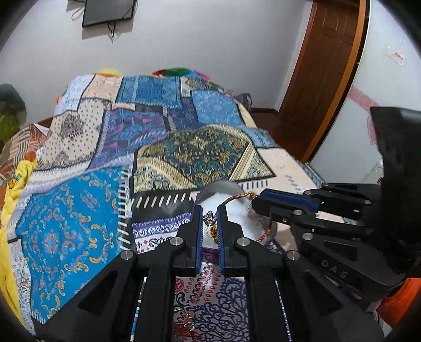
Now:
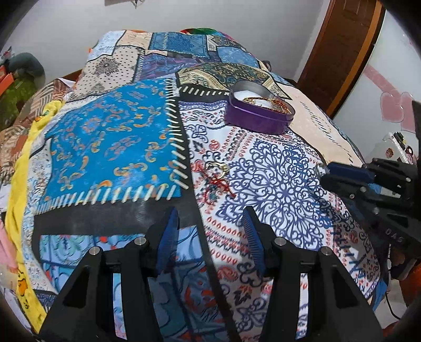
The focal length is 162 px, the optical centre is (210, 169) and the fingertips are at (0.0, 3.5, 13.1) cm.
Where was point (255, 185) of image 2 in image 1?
[221, 329]
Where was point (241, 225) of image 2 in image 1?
out of view
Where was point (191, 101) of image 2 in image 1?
[148, 220]
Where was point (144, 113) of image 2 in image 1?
[97, 237]
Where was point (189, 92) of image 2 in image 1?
[144, 205]
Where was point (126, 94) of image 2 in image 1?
[79, 199]
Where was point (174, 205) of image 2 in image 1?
out of view
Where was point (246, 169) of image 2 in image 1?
[212, 313]
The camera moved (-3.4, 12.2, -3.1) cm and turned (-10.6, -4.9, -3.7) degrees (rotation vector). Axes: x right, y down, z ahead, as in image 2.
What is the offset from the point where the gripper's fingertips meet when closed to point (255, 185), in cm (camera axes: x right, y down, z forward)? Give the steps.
Match in image 1: (221, 329)
Lens distortion: too large to triangulate
Depth by eye ≈ 15.8 cm
Right of the camera = (x - centre x) * depth / focal length = (255 - 210) * 15.8 / 162 = 4.4 cm
Down from the camera = (y - centre y) * depth / focal length = (185 - 169) * 15.8 / 162 = 1.6 cm
Offset = (right, down, depth) - fingertips = (4.4, 1.6, 15.8) - (0.0, 3.5, 13.1) = (4.4, -1.9, 2.7) cm
Between the fingers? no
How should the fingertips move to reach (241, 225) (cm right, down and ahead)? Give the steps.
Match in image 1: out of view, so can't triangulate
Depth by eye ≈ 13.5 cm
Right of the camera ≈ 2.7 cm
Down from the camera ≈ 4.9 cm
Offset = (right, down, depth) - fingertips = (2.7, 4.9, 13.5) - (0.0, 3.5, 13.1) = (2.7, 1.4, 0.4) cm
Between the fingers? maybe
